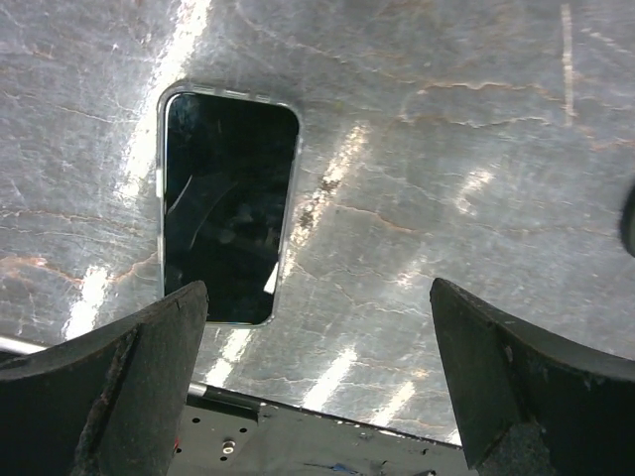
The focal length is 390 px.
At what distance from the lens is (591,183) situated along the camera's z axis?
26.6 cm

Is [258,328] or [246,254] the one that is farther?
[258,328]

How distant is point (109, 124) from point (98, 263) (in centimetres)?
8.7

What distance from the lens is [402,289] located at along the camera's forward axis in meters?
0.284

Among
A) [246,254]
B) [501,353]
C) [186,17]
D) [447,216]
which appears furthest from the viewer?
[447,216]

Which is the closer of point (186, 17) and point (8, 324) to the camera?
point (186, 17)

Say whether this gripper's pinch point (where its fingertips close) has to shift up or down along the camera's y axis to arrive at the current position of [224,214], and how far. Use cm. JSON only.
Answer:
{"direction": "up", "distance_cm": 3.3}

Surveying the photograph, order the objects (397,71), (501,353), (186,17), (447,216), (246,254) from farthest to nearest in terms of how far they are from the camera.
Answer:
1. (447,216)
2. (246,254)
3. (397,71)
4. (186,17)
5. (501,353)

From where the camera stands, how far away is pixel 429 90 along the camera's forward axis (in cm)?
21.7

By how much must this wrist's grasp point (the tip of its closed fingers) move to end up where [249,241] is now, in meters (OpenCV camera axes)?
(-0.042, -0.017, 0.084)

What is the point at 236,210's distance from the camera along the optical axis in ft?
0.730

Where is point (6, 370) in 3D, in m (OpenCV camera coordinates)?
(-0.056, 0.023, 0.068)

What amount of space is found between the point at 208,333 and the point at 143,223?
9.4 cm

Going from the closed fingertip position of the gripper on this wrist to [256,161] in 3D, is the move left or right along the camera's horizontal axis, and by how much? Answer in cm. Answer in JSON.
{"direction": "left", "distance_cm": 3.4}

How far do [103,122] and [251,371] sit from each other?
0.658 feet

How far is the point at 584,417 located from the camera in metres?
0.062

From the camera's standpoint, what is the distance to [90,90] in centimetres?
19.1

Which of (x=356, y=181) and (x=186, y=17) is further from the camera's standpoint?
(x=356, y=181)

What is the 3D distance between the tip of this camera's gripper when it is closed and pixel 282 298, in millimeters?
127

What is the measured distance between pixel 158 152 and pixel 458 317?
17.4 cm

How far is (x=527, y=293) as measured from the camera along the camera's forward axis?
0.307 meters

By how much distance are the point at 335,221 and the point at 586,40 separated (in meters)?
0.176

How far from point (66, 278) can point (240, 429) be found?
18.1 cm

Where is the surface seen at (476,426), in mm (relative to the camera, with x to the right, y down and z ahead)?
(42, 51, 105)

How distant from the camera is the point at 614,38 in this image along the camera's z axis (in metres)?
0.219

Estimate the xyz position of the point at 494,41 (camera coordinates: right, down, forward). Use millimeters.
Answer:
(93, -108, 210)

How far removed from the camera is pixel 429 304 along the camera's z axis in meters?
0.296
